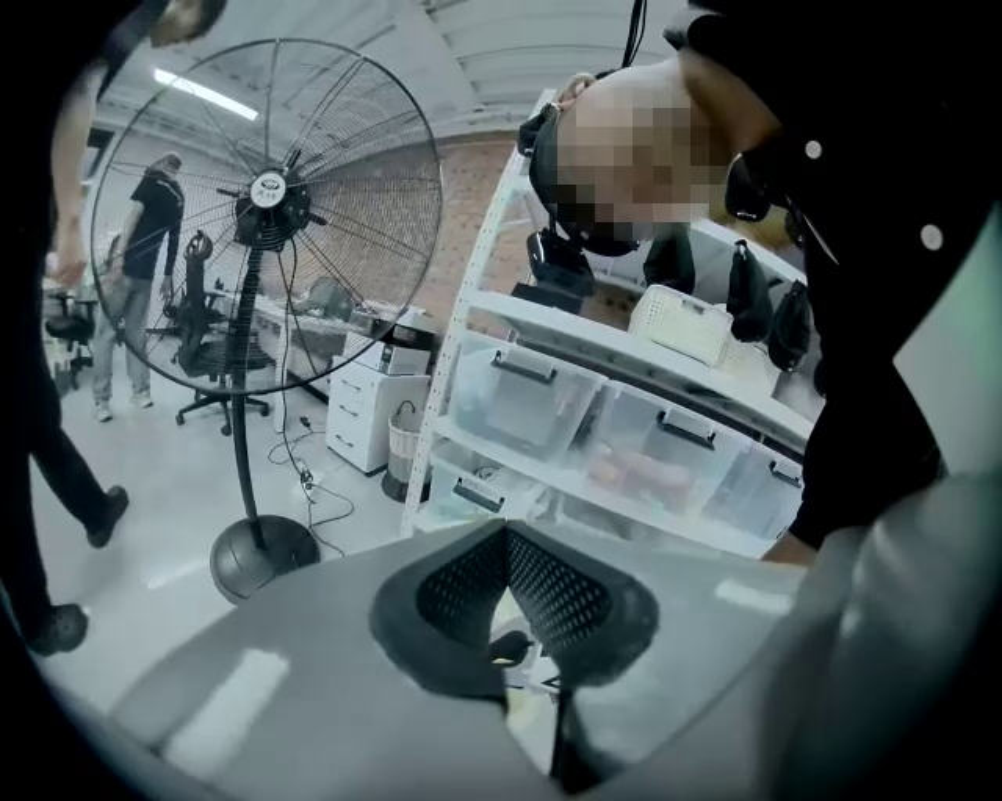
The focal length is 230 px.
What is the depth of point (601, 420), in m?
0.61
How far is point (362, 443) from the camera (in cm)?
112.3
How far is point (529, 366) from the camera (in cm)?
59.7
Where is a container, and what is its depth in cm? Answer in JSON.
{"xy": [520, 399], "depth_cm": 63.2}
